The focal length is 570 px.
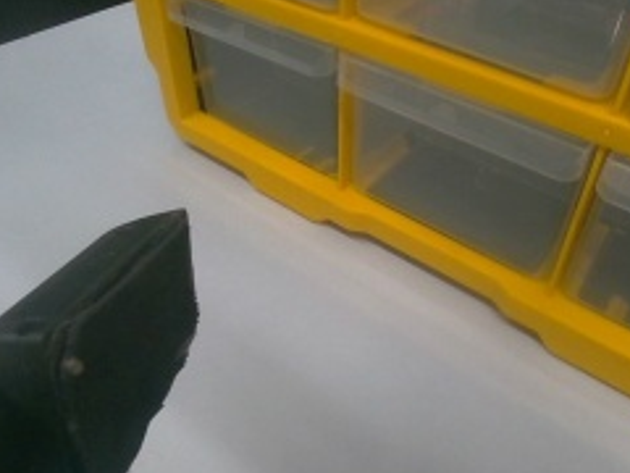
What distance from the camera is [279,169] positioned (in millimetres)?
327

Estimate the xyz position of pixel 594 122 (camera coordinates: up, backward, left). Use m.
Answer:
(0.041, -0.191, -0.100)

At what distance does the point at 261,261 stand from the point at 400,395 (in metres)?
0.105

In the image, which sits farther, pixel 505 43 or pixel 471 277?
pixel 471 277

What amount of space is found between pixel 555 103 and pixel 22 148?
0.334 metres

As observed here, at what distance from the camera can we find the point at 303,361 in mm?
263

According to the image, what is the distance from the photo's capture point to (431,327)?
274 mm

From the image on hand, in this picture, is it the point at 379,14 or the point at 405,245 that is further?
the point at 405,245

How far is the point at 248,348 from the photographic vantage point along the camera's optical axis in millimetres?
270

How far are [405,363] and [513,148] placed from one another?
0.356 ft

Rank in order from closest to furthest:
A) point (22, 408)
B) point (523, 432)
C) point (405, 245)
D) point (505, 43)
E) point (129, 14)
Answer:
point (22, 408)
point (505, 43)
point (523, 432)
point (405, 245)
point (129, 14)

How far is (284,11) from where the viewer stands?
265mm

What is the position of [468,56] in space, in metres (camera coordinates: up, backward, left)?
(0.071, -0.218, -0.061)

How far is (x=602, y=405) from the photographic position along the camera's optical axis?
0.239m

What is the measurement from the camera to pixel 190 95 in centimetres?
36.2

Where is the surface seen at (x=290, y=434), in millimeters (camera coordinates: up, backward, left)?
(-80, -238, 9)

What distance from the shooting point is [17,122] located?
0.410m

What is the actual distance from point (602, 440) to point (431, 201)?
128mm

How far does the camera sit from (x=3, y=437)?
6.7cm

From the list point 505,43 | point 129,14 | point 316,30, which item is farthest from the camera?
point 129,14

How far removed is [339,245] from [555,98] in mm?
149

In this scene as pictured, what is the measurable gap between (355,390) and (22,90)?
0.347 meters

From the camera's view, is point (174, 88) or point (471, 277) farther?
point (174, 88)
